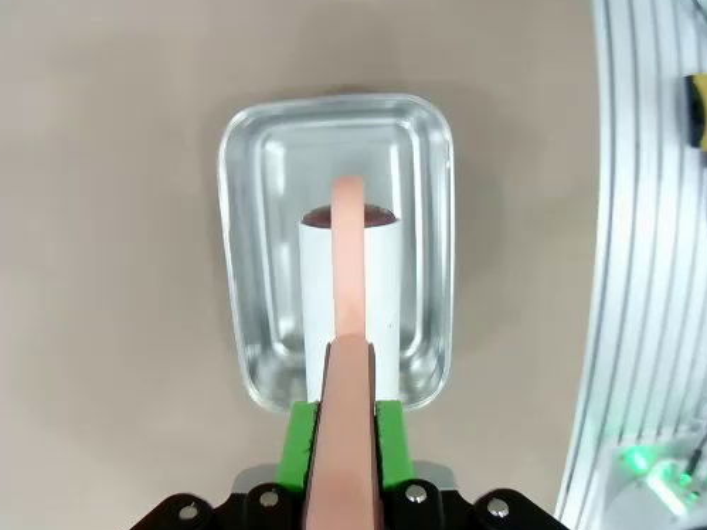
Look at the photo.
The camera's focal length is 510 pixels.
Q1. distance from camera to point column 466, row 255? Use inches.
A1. 13.6 inches

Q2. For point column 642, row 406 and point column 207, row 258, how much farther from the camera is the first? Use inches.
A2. 7.6 inches

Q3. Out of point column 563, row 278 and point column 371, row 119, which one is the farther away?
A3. Point column 563, row 278

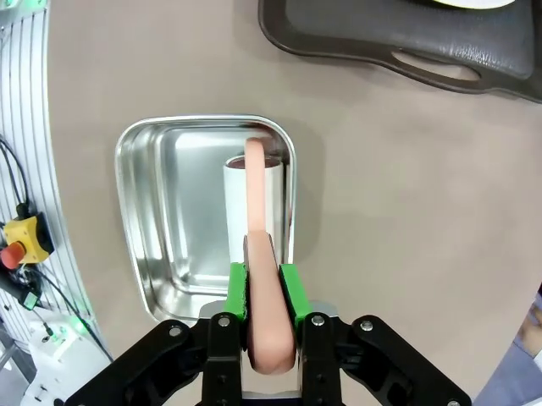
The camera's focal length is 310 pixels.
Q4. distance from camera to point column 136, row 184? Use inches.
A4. 9.0 inches

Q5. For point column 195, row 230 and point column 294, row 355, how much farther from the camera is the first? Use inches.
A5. 6.9 inches

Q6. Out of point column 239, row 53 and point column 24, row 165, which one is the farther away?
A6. Point column 24, row 165

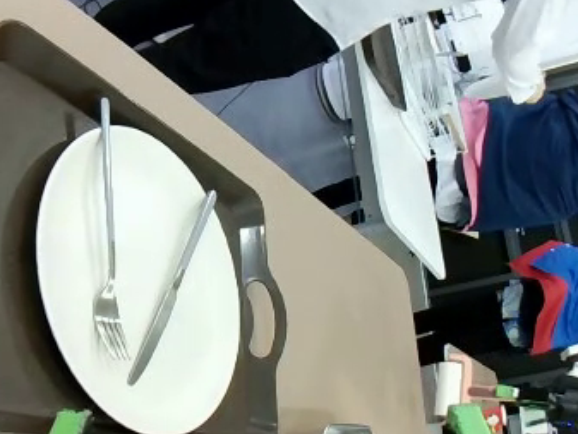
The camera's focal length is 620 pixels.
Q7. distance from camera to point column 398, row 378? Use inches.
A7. 43.7 inches

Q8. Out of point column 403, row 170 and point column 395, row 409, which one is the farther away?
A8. Point column 403, row 170

